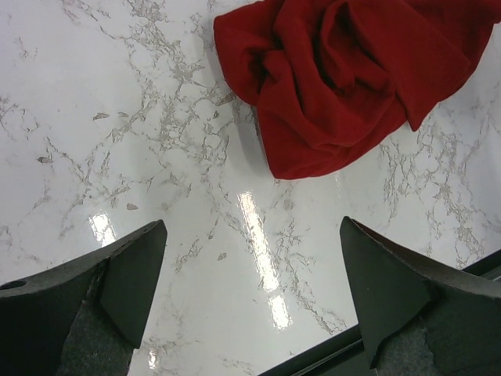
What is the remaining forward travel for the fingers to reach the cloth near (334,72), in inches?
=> 7.8
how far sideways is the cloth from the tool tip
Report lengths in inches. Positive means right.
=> 3.2
